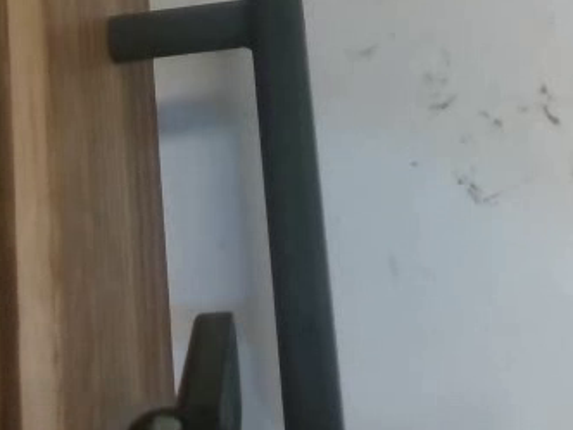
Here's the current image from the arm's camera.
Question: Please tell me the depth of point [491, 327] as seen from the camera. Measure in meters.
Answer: 0.329 m

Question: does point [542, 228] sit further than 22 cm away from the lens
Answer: yes

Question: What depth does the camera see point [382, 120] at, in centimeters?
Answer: 34.3 cm

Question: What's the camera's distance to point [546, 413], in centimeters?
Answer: 32.4 cm

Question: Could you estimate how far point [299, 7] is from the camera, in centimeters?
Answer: 28.7 cm

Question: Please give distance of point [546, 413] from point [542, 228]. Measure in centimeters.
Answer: 5.6 cm

